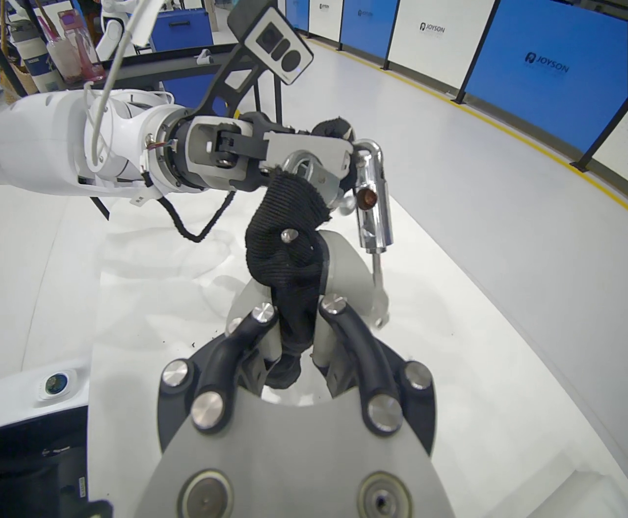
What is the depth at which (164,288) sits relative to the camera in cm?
37.8

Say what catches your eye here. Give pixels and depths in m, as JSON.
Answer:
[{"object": "lock", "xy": [375, 216], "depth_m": 0.125}, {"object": "partition panels", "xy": [536, 63], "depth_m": 2.045}]

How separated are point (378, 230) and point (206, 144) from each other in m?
0.13

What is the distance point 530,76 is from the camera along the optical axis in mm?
2125

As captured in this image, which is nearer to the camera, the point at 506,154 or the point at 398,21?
the point at 506,154

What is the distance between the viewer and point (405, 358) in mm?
323

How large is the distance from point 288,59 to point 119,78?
85.1 cm

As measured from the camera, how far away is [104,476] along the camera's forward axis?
0.750 ft

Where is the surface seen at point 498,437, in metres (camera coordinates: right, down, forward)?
(0.238, 0.233, 0.263)

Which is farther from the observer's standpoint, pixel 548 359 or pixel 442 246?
pixel 442 246

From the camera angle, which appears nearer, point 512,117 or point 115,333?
point 115,333

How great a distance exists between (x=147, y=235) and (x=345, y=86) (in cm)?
352.6

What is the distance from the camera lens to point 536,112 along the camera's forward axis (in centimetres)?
218.7

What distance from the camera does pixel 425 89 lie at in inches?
123.91

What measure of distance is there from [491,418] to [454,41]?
4.05m

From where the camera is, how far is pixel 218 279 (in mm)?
393

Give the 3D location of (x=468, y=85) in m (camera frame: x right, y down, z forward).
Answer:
(2.014, -2.057, 2.721)

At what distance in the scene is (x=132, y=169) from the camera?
23.0 centimetres
